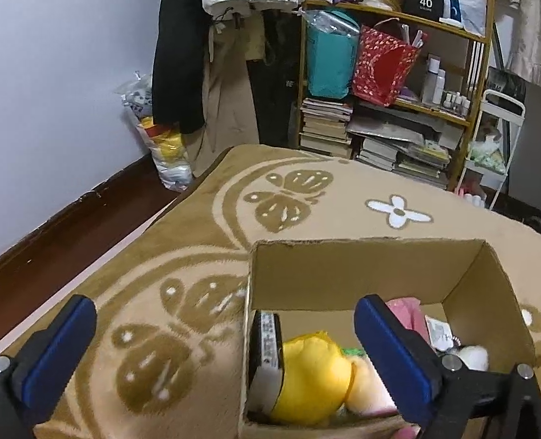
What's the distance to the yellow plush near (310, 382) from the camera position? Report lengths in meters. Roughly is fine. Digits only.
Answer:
0.19
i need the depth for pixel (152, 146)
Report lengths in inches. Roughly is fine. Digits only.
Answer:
44
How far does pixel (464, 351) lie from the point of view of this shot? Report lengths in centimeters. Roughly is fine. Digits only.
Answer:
23
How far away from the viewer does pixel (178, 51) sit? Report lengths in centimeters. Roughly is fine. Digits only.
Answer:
87
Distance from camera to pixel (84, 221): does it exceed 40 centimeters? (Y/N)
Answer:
Y
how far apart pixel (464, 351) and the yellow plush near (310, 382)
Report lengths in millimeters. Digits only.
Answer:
161
